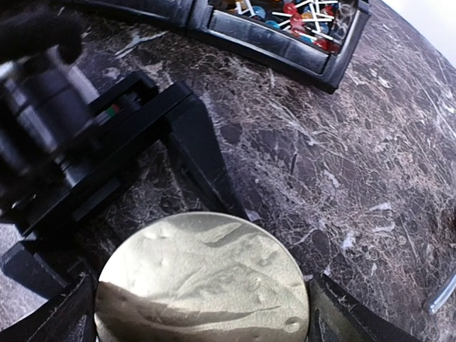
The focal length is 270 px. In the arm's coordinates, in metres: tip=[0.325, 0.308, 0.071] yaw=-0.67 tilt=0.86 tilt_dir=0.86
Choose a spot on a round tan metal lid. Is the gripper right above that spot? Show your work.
Round tan metal lid: pixel (198, 276)
Where the gripper would land: (201, 291)
Gap right in the picture: about -0.001 m
Gap up in the picture: about 0.006 m
Picture right, in the arm's axes = (cos(yaw), sin(yaw)) = (cos(-0.67), sin(-0.67)) = (0.784, -0.621)
Picture up, in the arm's axes = (-sin(yaw), cos(yaw)) = (0.621, 0.784)
Move = gap right * picture right + gap up * picture up = -0.001 * (0.784, -0.621) + 0.006 * (0.621, 0.784) = (0.003, 0.005) m
Goal = tip + move = (0.325, 0.308) + (0.003, 0.005) = (0.328, 0.313) m
Length of the move = sqrt(0.003^2 + 0.005^2) = 0.006 m
Lined up (within 0.02 m)? 0.006 < 0.02, so yes
